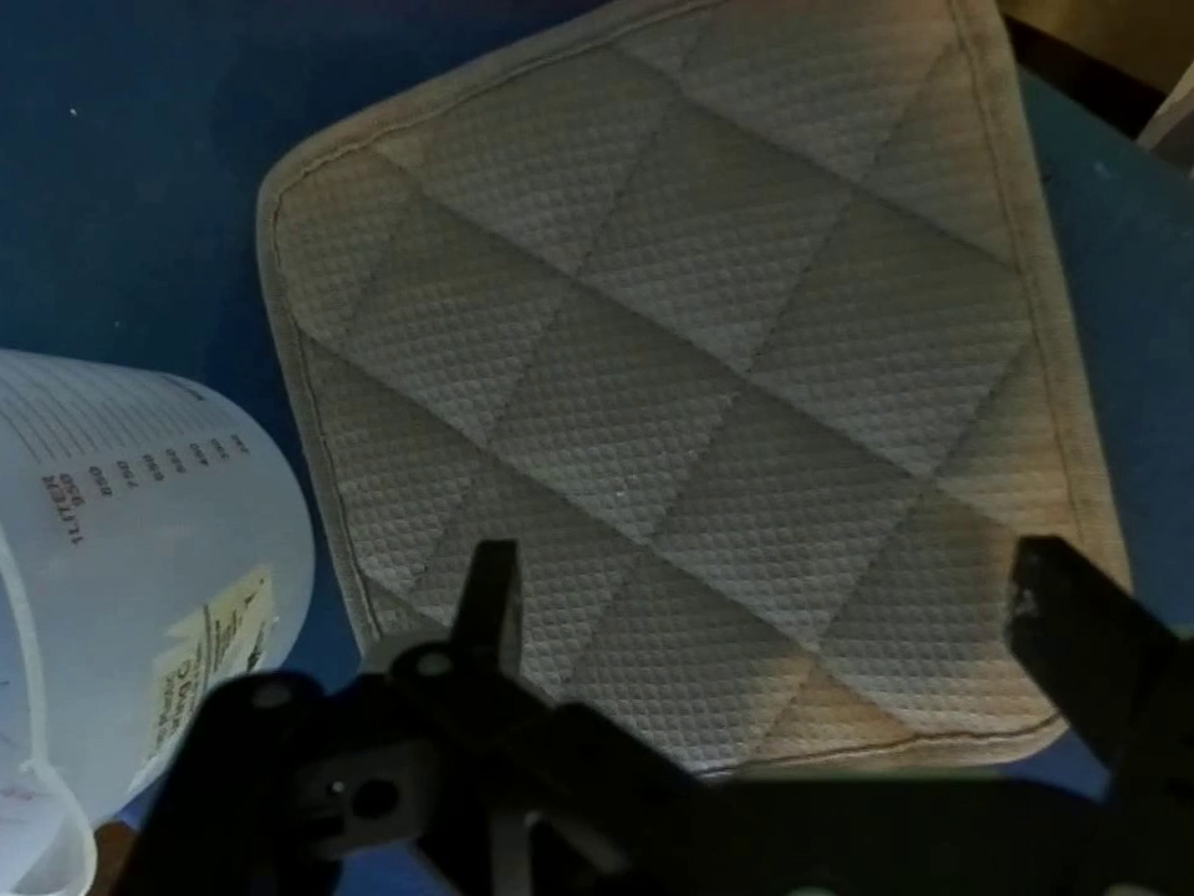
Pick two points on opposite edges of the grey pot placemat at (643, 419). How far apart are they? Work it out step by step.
Real size ≈ 21.5 cm
Edge pixels: (315, 494), (1075, 322)
Size in pixels = sqrt((1075 - 315)^2 + (494 - 322)^2) = 779 px
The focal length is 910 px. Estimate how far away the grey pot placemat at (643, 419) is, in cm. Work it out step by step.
Distance = focal length * real size / size in pixels = 910 * 21.5 / 779 = 25.1 cm
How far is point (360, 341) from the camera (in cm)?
27.0
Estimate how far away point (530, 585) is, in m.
0.27
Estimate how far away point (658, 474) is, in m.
0.25
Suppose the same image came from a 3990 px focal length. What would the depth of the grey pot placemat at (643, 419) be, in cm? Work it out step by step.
Distance = focal length * real size / size in pixels = 3990 * 21.5 / 779 = 110.1 cm
